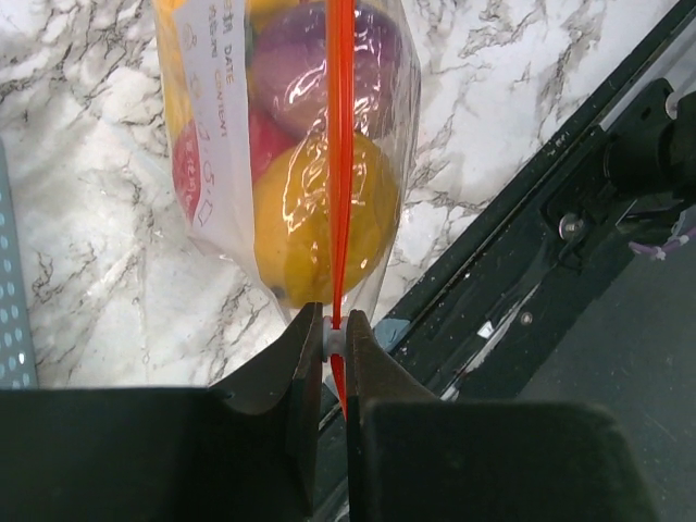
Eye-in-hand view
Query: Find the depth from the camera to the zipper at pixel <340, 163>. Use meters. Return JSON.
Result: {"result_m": 0.130}
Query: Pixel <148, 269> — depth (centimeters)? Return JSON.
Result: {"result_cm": 31.1}
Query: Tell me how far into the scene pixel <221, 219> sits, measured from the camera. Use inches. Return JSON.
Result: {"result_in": 6.0}
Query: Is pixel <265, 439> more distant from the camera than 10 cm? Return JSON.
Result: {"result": false}
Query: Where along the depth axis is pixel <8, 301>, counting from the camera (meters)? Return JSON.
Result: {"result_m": 0.262}
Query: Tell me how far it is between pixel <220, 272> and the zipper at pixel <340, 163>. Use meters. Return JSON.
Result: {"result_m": 0.221}
